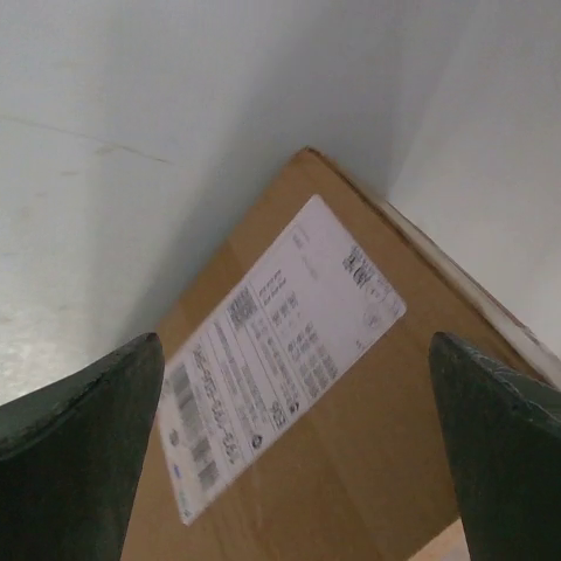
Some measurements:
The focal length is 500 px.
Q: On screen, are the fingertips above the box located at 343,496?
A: Yes
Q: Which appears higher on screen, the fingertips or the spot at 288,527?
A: The fingertips
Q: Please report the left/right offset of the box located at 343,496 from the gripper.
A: Right: 1.4 centimeters
